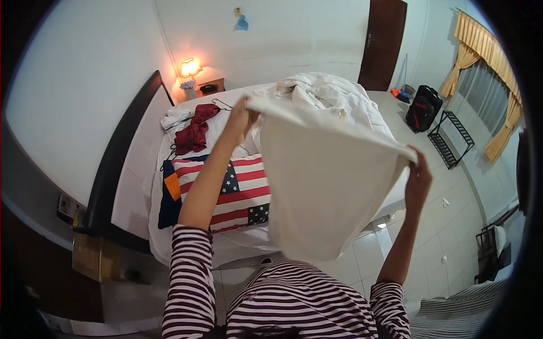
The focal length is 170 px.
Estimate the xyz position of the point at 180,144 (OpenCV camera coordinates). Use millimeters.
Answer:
(-654, -205, 1221)

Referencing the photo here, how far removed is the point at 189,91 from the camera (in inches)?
71.44

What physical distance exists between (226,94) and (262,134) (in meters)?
1.355

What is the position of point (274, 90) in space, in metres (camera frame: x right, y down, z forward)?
(0.087, -0.743, 1.482)

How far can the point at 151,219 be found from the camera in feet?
2.942

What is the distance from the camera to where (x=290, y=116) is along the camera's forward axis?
1.224 feet

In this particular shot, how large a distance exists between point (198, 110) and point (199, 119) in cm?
9.4

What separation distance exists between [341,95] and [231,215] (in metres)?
1.122

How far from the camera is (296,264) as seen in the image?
0.391 m

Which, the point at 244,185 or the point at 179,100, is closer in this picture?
the point at 244,185

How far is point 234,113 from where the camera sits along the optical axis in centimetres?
40.0

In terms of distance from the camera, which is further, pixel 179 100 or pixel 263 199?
pixel 179 100

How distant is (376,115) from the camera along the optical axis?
1099 mm

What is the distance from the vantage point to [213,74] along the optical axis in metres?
2.080

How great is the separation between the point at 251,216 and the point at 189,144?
2.531 feet

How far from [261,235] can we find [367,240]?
101.3cm

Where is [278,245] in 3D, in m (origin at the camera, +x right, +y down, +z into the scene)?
(0.063, 0.341, 0.743)

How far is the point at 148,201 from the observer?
39.71 inches

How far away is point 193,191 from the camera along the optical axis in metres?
0.335

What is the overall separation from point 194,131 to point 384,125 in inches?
57.50
